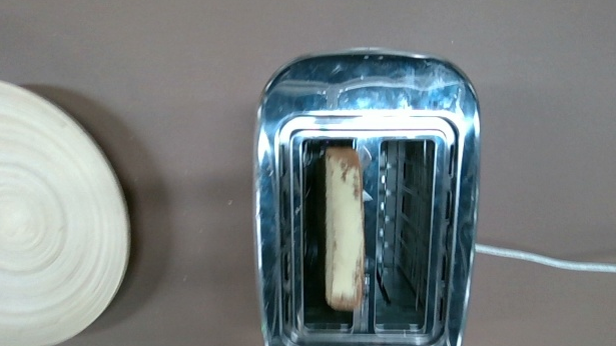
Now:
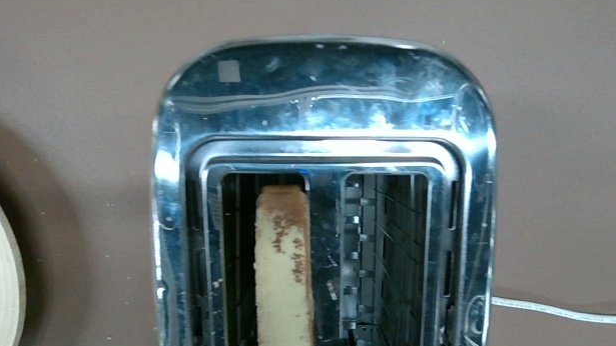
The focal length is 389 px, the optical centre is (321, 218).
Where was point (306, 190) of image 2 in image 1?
[356, 150]
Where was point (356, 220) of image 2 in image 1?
[383, 180]
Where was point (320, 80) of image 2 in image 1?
[366, 79]
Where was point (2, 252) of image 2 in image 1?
[114, 206]
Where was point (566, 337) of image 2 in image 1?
[550, 281]
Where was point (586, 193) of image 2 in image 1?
[568, 163]
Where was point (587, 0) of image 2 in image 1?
[570, 6]
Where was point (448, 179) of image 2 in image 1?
[448, 143]
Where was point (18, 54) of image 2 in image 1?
[122, 55]
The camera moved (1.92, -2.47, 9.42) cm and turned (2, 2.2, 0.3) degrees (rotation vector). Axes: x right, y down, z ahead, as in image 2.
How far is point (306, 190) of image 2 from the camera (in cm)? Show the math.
Same point in image 1: (356, 150)
Lens distortion: small
Corrected for the turn = (356, 150) rotated by (-2, -2.2, -0.3) degrees = (341, 164)
Disparity in x = 341 - 306 = 35 px
Pixels from centre = 341 - 321 = 20 px
Depth = (focal length · move right - pixels from centre · move ahead) / disparity = (389 · 1.92 - 20 · 9.42) / 35 = (746.88 - 188.4) / 35 = 558.48 / 35 = 16.0 cm
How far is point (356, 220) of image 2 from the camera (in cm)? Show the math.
Same point in image 1: (383, 180)
Lens distortion: small
Corrected for the turn = (383, 180) rotated by (-2, -2.2, -0.3) degrees = (367, 194)
Disparity in y = 194 - 220 = -26 px
Pixels from centre = 194 - 218 = -24 px
Depth = (focal length · move down - pixels from centre · move ahead) / disparity = (389 · (-2.47) - (-24) · 9.42) / (-26) = (-960.83 - (-226.08)) / (-26) = -734.75 / (-26) = 28.3 cm
